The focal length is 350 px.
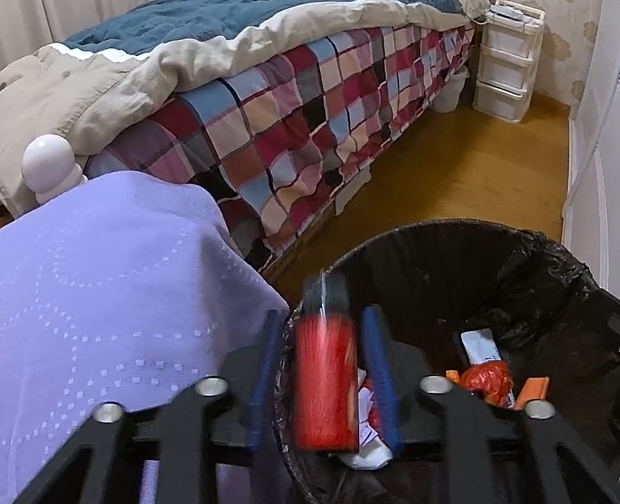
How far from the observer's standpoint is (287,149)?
564 mm

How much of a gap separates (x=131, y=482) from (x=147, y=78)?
1.285 ft

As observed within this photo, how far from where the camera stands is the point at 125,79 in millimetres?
319

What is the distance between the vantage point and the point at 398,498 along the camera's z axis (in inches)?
7.00

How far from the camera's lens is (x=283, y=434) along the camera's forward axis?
183mm

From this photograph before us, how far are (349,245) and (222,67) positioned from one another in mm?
691

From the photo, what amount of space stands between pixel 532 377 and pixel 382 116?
728 mm

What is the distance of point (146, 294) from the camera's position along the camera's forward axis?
0.571 ft

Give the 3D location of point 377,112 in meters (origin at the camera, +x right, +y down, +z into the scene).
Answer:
(0.166, -0.341, 0.796)

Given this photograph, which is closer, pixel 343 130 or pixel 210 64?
pixel 210 64

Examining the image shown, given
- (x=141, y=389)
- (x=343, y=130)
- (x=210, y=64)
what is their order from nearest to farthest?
(x=141, y=389)
(x=210, y=64)
(x=343, y=130)

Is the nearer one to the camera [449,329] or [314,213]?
[449,329]

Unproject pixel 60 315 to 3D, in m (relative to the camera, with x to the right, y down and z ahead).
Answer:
(-0.146, 0.039, 0.163)

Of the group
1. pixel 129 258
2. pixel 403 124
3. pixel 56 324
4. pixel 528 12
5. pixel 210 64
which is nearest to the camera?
pixel 56 324

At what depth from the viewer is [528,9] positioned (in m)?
1.129

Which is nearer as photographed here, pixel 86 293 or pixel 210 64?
pixel 86 293

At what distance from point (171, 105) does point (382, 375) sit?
1.352 ft

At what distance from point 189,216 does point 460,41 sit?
1.403m

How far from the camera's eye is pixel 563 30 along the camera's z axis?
3.752ft

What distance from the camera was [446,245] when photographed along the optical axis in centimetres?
28.3

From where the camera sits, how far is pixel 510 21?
1.072 metres

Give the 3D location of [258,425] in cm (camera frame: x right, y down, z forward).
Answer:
(-1.1, 3.8, 6.9)

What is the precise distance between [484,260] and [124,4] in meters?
2.239
